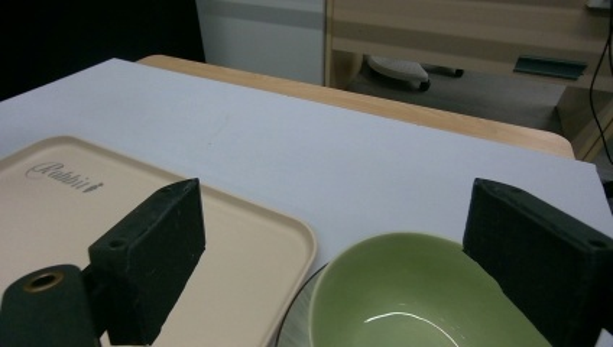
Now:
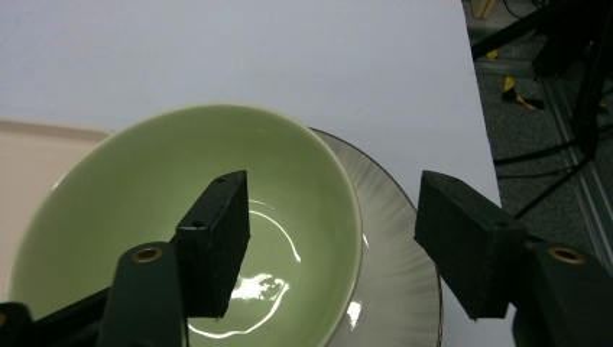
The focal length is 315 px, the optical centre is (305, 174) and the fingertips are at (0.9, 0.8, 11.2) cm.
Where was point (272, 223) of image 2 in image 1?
[439, 332]
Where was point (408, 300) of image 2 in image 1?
out of view
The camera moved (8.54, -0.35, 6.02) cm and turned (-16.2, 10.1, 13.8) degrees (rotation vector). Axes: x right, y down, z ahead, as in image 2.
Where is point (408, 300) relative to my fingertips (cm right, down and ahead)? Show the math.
In image 1: out of view, so can't triangulate
Depth by eye ≈ 14.4 cm
Right of the camera = (x − centre x) × depth / focal length = (408 − 305) × 14.4 / 315 = 4.7 cm
Down from the camera = (y − centre y) × depth / focal length = (300 − 174) × 14.4 / 315 = 5.8 cm
Offset = (right, down, depth) − fingertips = (4.7, 5.8, 14.4) − (0.9, 0.8, 11.2) = (3.8, 5.0, 3.2) cm
If I closed now, would that point be between the fingertips? no
